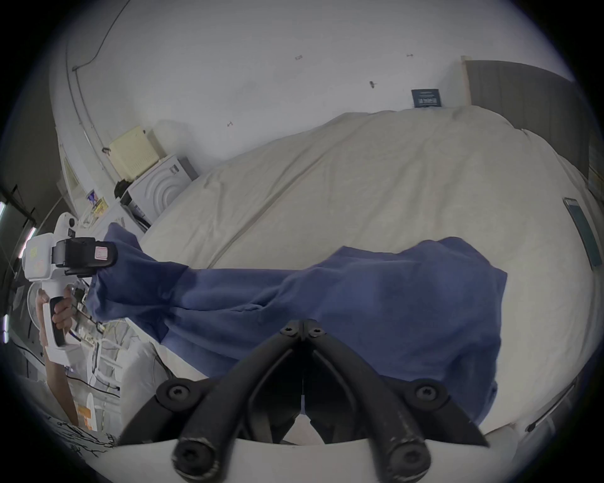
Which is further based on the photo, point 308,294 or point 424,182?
point 424,182

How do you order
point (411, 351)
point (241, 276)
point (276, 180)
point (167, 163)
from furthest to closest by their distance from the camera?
point (167, 163)
point (276, 180)
point (241, 276)
point (411, 351)

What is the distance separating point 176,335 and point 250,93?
1301 mm

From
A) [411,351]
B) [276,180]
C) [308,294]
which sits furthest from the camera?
[276,180]

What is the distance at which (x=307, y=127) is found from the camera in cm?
99.3

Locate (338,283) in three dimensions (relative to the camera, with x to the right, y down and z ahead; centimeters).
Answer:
(3.3, 3.9, 16.0)

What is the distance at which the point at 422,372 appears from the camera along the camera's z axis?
0.097 metres

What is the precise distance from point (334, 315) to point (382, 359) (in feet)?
0.185

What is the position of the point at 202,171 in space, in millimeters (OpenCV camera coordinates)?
(-951, -668, 1459)

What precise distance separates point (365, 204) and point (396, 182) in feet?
0.253

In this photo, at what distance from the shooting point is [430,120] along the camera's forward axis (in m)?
0.436

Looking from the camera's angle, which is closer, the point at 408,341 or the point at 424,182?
the point at 408,341

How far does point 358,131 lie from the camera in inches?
21.51

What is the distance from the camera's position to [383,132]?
46.7 centimetres

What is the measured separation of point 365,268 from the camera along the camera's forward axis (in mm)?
160

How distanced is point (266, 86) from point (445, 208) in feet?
3.899

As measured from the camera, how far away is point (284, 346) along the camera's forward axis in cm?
7.4

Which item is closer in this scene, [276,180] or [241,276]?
[241,276]

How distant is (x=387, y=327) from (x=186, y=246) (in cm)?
50.6

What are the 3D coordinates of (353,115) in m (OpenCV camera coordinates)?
(0.278, -0.679, 0.786)

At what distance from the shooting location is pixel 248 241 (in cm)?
33.2

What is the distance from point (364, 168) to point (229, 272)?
1.083 feet

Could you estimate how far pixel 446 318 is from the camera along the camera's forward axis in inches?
4.15
